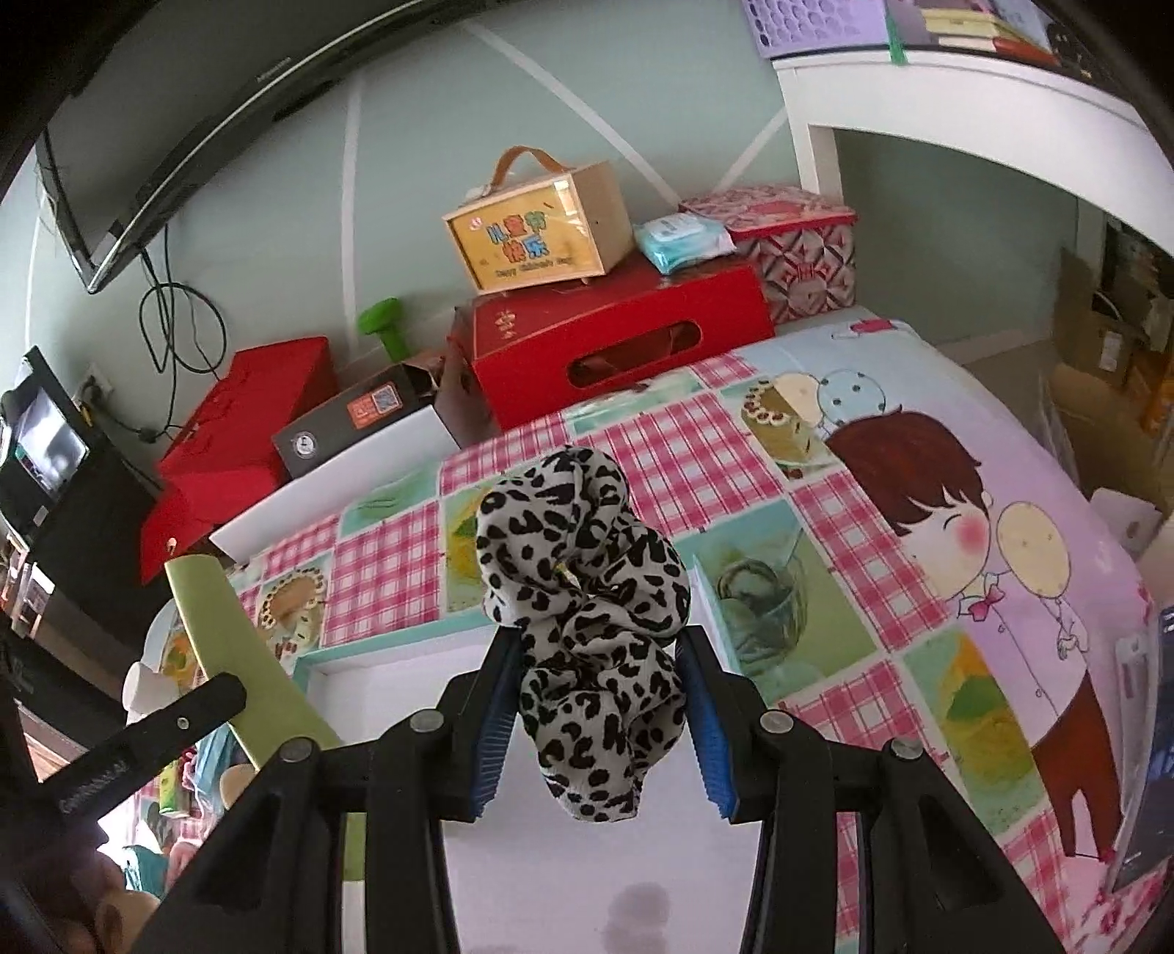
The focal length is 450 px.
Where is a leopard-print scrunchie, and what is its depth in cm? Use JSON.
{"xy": [593, 588], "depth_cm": 11.5}
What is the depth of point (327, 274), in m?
0.525
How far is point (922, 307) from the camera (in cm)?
69.4
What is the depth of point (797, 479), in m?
0.268
